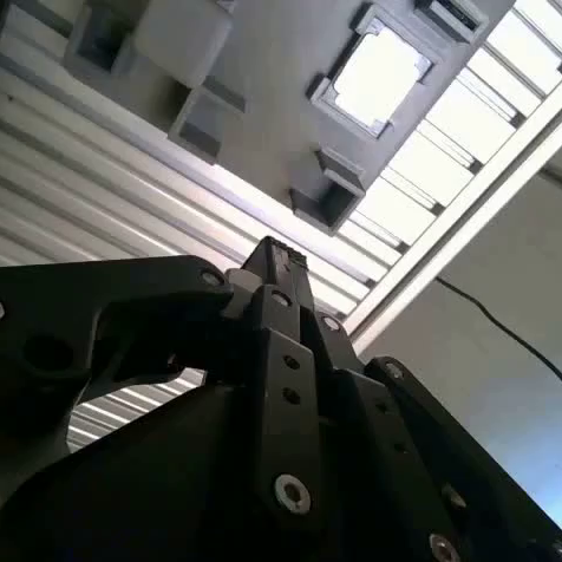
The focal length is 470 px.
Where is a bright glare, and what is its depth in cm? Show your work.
Position in the image: (384, 67)
Opposite edges: (351, 57), (403, 98)
Span in pixels = √((403 - 351)² + (98 - 57)²) = 66 px
Actual span ≈ 4.2 cm
Distance from the camera = focal length × actual span / span in pixels = 470 × 4.2 / 66 = 29.9 cm
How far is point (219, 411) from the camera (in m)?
0.082
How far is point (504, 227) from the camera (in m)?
1.273
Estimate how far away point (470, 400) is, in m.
1.654
